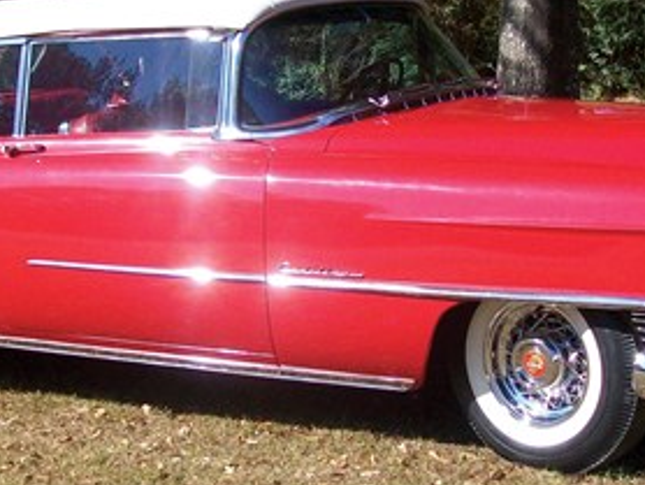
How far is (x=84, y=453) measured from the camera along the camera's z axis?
5.24 meters

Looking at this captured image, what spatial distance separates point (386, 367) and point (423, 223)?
548 millimetres

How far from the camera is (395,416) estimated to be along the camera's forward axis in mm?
5497

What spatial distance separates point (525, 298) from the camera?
4.57m

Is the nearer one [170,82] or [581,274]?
[581,274]

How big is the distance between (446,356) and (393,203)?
64 centimetres

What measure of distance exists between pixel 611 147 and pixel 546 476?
3.69ft

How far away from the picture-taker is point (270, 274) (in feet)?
16.4

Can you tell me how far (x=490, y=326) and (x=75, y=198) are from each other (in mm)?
1681

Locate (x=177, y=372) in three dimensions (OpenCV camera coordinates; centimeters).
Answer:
(-65, 58, 627)

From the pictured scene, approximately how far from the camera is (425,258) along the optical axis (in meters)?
4.72

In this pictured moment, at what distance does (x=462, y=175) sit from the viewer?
4716 mm

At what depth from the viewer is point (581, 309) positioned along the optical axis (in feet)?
15.1

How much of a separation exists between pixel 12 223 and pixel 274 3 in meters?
1.33

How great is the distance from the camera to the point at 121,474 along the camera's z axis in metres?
5.01

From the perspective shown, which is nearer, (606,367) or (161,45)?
(606,367)

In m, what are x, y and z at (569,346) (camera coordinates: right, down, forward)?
(0.83, 0.35, 4.75)

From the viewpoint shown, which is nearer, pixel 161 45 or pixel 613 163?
pixel 613 163

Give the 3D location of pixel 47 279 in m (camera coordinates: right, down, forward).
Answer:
(-1.07, 0.15, 5.48)

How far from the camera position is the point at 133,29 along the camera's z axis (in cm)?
553

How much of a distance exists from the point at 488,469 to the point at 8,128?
2.46 m
